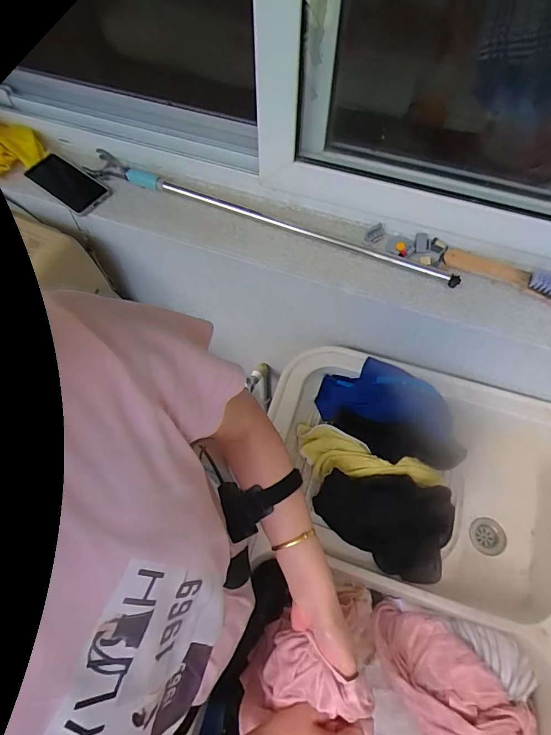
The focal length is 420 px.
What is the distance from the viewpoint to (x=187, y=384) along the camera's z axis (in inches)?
12.21

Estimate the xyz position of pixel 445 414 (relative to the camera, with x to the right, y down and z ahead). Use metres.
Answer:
(0.292, 0.080, 0.724)

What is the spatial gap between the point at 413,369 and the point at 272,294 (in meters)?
0.294

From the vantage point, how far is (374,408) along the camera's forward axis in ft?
2.388

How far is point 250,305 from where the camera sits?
785mm

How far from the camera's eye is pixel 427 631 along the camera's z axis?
66.0cm

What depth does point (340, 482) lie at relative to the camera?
2.239 ft

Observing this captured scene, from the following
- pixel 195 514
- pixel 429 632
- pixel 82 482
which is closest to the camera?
pixel 82 482

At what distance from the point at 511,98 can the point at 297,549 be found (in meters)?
1.561

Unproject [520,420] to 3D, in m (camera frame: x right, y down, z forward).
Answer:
(0.424, 0.091, 0.726)

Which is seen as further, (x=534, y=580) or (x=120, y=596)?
(x=534, y=580)

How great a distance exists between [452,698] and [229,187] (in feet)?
2.936

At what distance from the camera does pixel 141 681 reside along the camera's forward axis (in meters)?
0.292

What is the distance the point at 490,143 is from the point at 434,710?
1625mm

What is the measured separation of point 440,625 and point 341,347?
18.90 inches

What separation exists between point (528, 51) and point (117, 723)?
2.026m

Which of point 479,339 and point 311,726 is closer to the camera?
point 311,726

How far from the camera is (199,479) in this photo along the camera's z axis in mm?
356

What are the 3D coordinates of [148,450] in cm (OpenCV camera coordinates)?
(-8.4, 5.5, 28.0)

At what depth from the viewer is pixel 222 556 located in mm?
387

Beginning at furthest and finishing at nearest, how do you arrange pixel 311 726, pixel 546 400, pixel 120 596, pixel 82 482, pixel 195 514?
pixel 546 400, pixel 311 726, pixel 195 514, pixel 120 596, pixel 82 482

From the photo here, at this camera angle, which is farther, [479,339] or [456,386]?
[456,386]

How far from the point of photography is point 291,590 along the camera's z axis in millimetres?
470
